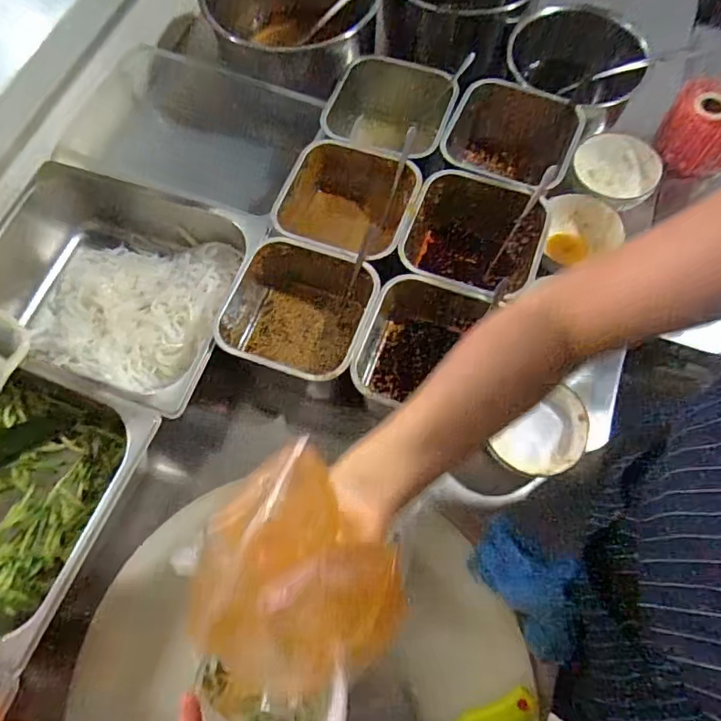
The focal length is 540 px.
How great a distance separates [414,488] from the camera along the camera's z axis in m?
0.398

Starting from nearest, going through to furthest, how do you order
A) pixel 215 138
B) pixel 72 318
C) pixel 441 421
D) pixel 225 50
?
1. pixel 441 421
2. pixel 72 318
3. pixel 225 50
4. pixel 215 138

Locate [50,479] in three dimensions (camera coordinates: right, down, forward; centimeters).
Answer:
(-36.7, 14.1, 63.4)

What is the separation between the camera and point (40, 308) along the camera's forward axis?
737 mm

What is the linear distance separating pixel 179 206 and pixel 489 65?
572 millimetres

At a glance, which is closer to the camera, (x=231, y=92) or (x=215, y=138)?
(x=231, y=92)

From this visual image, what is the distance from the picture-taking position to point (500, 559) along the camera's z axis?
0.585 meters

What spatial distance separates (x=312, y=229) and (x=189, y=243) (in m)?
0.184

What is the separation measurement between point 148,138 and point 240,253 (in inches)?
14.68

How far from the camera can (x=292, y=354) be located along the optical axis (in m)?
0.668

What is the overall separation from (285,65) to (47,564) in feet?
2.348

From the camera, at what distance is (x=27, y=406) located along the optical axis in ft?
2.103

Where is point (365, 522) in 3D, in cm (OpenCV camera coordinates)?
(0.4, 11.4, 37.9)

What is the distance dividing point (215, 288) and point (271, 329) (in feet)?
0.291

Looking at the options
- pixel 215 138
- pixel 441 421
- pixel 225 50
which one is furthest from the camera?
pixel 215 138

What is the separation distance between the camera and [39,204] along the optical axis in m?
0.696

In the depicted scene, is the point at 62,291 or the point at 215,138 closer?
the point at 62,291

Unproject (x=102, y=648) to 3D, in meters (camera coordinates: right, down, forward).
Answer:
(-0.276, 0.309, 0.574)

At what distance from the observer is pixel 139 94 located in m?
0.842

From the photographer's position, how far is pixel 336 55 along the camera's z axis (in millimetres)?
768

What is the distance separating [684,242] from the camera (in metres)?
0.354

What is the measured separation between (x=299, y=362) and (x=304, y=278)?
0.344ft

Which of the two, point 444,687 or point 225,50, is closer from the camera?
point 444,687
